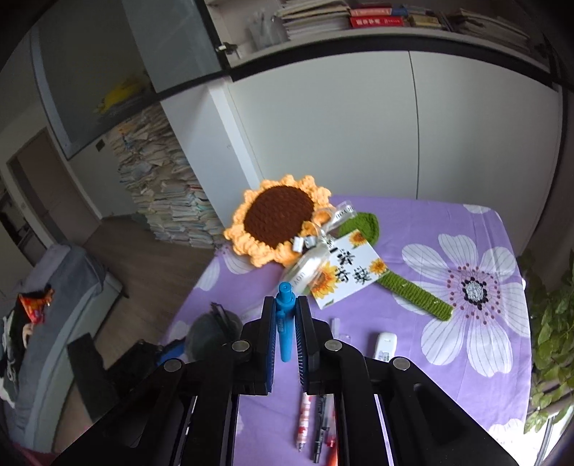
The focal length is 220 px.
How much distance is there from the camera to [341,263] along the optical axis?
1.026ft

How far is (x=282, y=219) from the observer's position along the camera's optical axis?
0.368m

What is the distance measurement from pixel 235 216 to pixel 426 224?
371 mm

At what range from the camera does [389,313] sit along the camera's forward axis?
263 mm

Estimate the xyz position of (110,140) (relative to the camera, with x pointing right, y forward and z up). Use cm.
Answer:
(-109.4, 97.4, 59.6)

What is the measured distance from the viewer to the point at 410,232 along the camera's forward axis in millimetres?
353

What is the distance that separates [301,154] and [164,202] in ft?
3.140

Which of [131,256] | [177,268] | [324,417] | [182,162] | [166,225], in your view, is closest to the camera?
[324,417]

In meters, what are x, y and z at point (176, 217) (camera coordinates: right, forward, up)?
(-0.666, 1.227, 0.101)

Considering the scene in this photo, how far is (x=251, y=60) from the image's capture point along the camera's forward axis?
19.60 inches

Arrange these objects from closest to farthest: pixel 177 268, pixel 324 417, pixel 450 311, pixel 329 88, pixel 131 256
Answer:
pixel 324 417, pixel 450 311, pixel 329 88, pixel 177 268, pixel 131 256

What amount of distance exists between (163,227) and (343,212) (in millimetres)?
1450

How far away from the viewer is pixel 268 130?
2.111 ft

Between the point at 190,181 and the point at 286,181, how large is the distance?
2.343 ft

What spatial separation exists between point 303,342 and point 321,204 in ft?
1.076

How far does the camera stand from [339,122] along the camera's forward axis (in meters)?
0.547

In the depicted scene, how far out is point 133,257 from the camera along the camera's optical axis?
1.554 metres

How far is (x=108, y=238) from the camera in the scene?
83.21 inches

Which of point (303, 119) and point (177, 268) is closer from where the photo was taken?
point (303, 119)

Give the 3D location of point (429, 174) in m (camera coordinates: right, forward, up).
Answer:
(0.417, 0.542, 0.177)

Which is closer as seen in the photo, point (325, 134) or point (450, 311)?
point (450, 311)

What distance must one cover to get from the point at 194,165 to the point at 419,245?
2.537 feet
